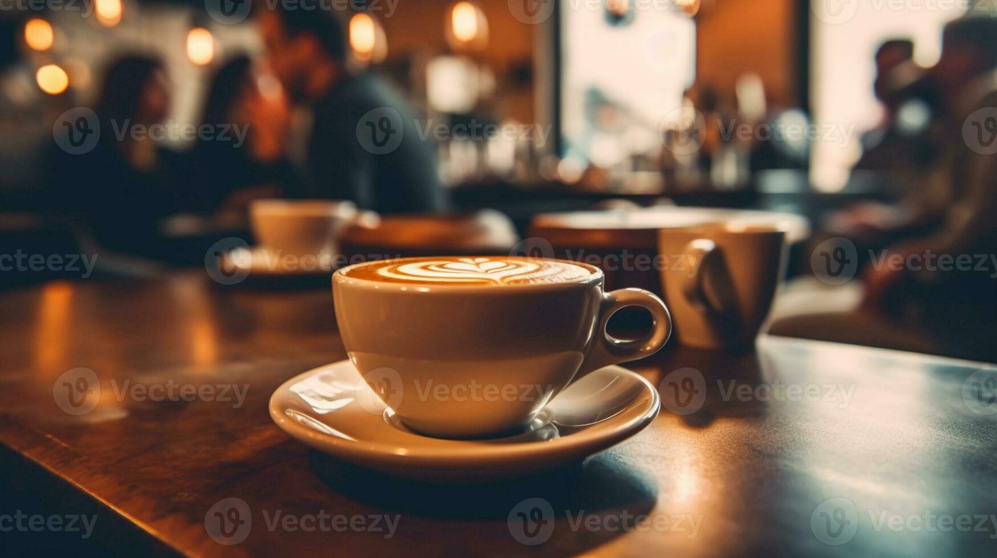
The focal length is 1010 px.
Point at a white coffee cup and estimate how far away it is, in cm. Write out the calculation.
Pixel: (481, 343)
Endpoints: (347, 349), (670, 331)
Size in pixels = sqrt((670 - 347)^2 + (349 - 331)^2) = 324 px
Actual size ≈ 12.3 cm
Distance from the camera = focal length * actual size / size in pixels = 1010 * 12.3 / 324 = 38.3 cm
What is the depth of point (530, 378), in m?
0.388
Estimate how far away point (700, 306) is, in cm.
55.6
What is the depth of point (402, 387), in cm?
38.9
